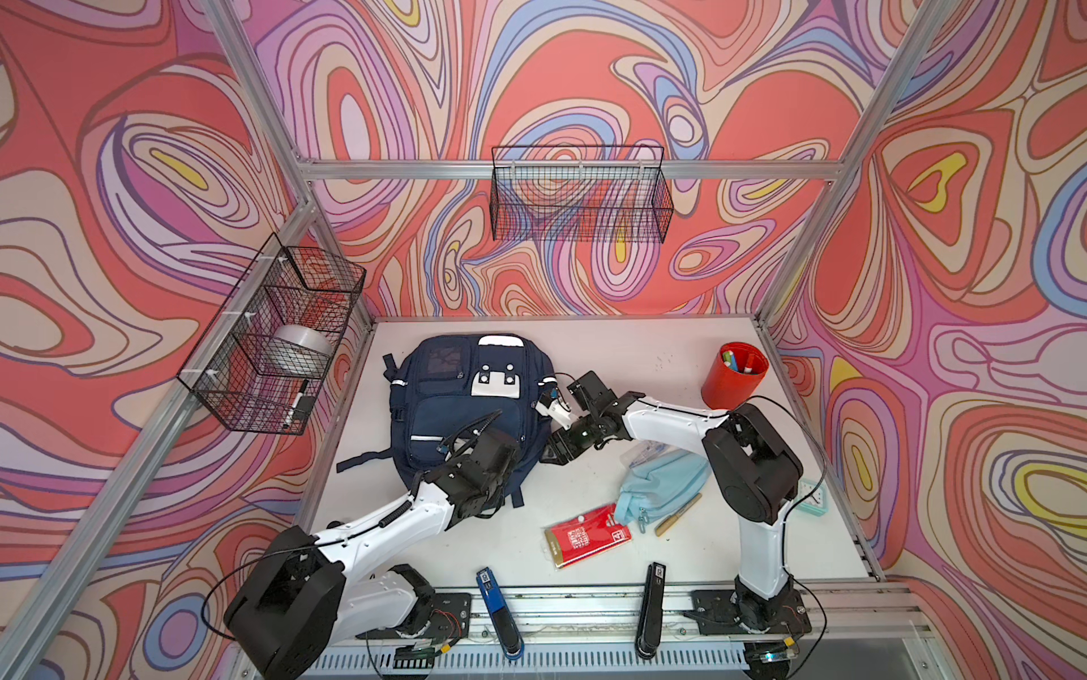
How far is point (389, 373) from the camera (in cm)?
107.6
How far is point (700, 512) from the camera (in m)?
0.878
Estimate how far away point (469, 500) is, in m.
0.607
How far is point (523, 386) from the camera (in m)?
0.969
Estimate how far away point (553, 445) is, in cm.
83.6
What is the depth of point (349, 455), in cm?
95.0
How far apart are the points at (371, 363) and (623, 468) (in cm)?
72.3
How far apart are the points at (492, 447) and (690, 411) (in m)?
0.307
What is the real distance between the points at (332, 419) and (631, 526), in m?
0.781
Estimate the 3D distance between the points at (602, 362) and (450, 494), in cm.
64.1
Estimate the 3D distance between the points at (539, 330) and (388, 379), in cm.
46.0
